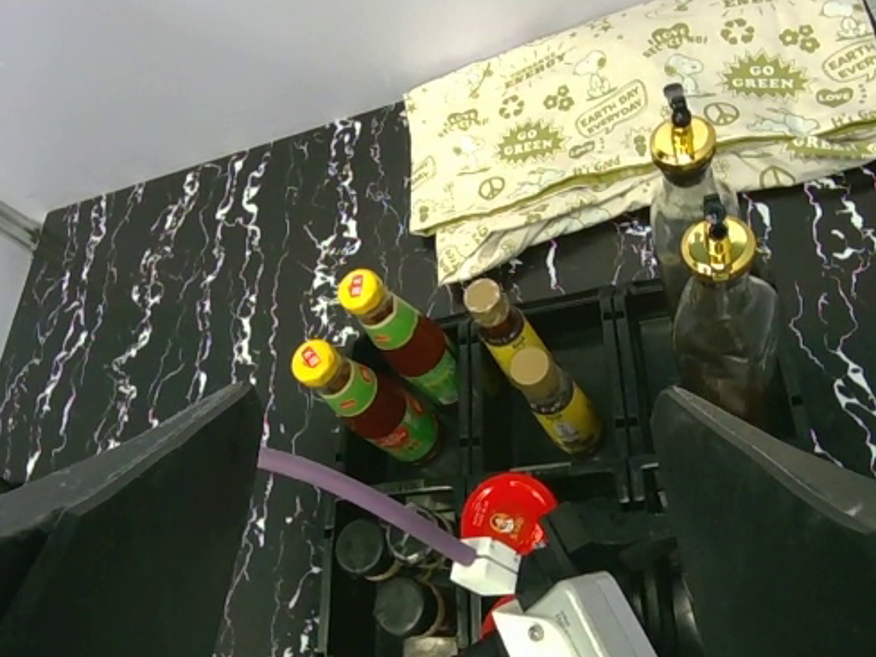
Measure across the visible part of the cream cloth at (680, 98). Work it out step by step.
Physical span ~ 46.7 cm
Opposite edges: (411, 176), (875, 43)
Span in pixels = sqrt((875 - 411)**2 + (176 - 43)**2) = 483 px
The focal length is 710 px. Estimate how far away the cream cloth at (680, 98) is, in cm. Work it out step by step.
Distance = focal length * physical span / span in pixels = 710 * 46.7 / 483 = 68.6 cm
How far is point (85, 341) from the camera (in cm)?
88.6
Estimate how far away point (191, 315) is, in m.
0.840
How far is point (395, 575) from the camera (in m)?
0.521
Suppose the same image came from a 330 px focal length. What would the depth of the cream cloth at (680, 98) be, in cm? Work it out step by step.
Distance = focal length * physical span / span in pixels = 330 * 46.7 / 483 = 31.9 cm
